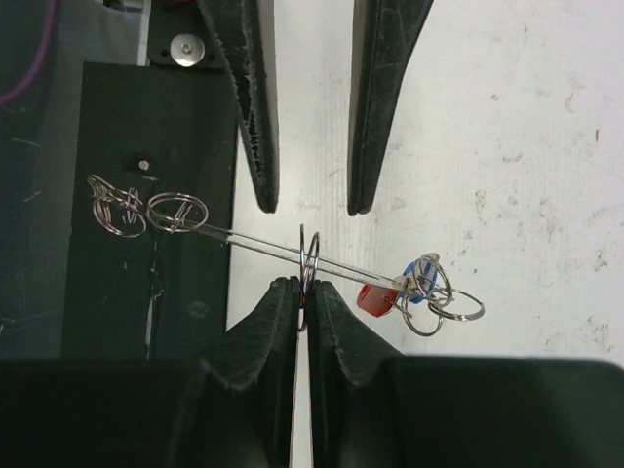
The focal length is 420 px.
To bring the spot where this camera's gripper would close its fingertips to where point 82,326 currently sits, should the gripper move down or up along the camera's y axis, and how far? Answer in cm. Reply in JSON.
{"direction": "down", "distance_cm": 5.8}

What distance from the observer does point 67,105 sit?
0.36m

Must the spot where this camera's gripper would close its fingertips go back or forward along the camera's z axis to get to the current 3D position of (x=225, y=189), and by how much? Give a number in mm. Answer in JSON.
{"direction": "forward", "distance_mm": 218}

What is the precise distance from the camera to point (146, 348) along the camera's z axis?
35.2 cm

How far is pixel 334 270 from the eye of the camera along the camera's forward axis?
0.38 meters

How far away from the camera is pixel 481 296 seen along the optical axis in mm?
390

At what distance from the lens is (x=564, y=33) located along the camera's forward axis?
0.41 m

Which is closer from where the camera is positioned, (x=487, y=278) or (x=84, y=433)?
(x=84, y=433)

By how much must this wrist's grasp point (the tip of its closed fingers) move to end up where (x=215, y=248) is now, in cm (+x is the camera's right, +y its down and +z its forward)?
(-7.9, -0.6, 21.4)

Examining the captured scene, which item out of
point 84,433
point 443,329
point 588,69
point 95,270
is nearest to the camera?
point 84,433

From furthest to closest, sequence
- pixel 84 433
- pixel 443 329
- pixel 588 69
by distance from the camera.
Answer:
pixel 588 69 > pixel 443 329 > pixel 84 433

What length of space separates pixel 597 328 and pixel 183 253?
15.39 inches

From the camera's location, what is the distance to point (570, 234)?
40.4 centimetres

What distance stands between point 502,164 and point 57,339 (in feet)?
1.39

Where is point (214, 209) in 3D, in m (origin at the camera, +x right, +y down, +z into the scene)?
(-0.084, -0.021, 0.365)

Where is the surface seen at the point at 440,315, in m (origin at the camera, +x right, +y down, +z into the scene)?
(0.116, 0.073, 0.382)

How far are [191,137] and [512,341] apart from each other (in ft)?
1.13

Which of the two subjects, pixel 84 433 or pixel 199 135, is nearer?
pixel 84 433

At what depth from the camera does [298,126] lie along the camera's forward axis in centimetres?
38.0

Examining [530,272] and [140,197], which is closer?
[140,197]

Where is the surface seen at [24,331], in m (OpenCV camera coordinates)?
(-0.236, 0.081, 0.344)

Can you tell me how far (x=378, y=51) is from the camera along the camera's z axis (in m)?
0.09

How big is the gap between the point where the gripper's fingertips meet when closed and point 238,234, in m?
0.23

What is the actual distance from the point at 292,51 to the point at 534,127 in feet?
0.79

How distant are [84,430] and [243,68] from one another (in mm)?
83

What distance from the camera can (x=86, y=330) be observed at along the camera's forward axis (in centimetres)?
34.8

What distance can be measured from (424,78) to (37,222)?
364 millimetres
